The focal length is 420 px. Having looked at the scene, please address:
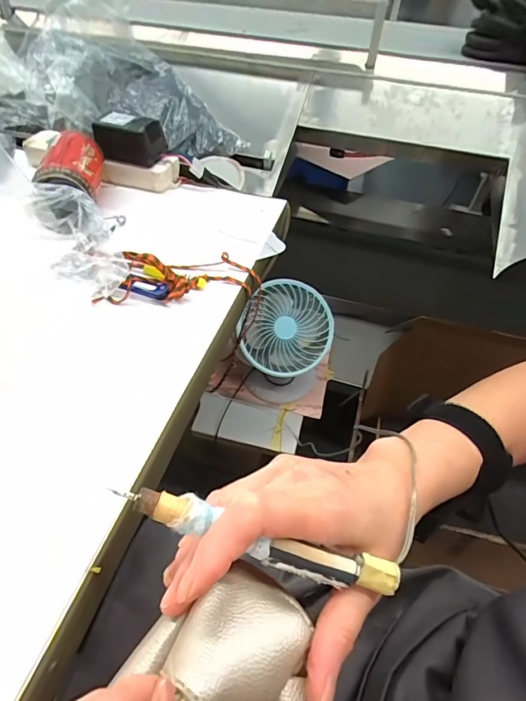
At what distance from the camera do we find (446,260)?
4.259 feet

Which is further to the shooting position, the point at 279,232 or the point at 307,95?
the point at 307,95

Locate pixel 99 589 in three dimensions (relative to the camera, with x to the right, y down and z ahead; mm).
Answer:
(-93, 135, 235)

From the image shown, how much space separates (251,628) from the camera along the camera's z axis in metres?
0.18

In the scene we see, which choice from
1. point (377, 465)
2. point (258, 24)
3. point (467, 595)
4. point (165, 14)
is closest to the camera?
point (377, 465)

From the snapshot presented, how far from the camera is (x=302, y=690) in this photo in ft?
0.58

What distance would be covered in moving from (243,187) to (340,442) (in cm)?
71.8

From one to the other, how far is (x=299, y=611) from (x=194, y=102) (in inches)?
28.10

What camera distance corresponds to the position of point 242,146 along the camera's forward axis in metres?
0.69

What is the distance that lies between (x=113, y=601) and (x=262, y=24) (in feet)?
3.15

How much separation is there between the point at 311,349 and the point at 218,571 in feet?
2.11

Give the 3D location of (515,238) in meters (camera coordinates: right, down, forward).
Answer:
(0.363, -0.162, 0.598)

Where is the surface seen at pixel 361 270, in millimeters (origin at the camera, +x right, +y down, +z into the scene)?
(317, -256, 1339)

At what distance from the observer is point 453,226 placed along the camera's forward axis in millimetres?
1329

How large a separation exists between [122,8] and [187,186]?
13.67 inches

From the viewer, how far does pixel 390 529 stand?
0.21m

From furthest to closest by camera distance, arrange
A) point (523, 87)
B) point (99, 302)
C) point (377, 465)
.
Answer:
point (523, 87)
point (99, 302)
point (377, 465)

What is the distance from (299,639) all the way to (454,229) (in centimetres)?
137.9

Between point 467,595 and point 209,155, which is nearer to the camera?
point 467,595

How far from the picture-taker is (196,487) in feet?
3.40

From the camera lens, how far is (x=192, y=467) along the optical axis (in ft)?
3.50

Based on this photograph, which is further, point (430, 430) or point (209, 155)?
point (209, 155)

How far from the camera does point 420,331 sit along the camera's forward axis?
0.76 m
